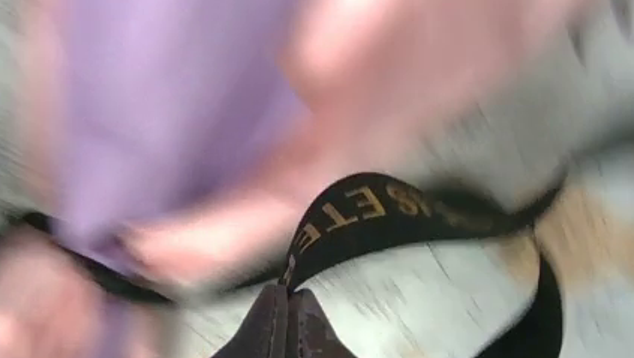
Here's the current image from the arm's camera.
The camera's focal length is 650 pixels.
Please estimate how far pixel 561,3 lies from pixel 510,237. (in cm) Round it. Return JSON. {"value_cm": 10}
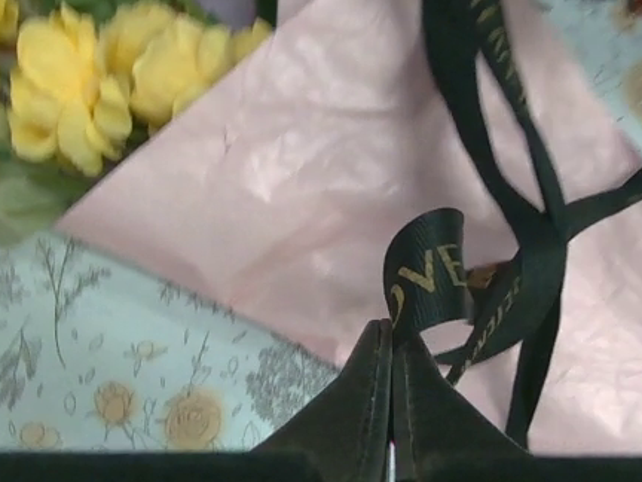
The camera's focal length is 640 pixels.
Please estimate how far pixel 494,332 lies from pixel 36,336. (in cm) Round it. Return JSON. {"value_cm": 23}
